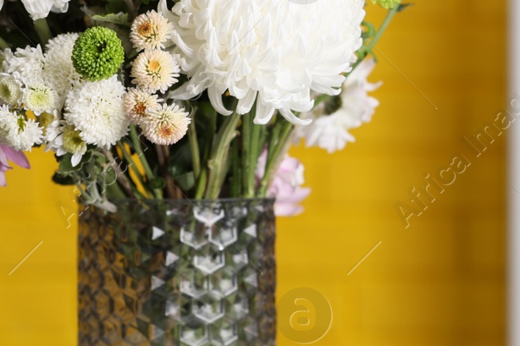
the white chrysanthemum at (260, 35) depth from viewpoint (centimetres): 117
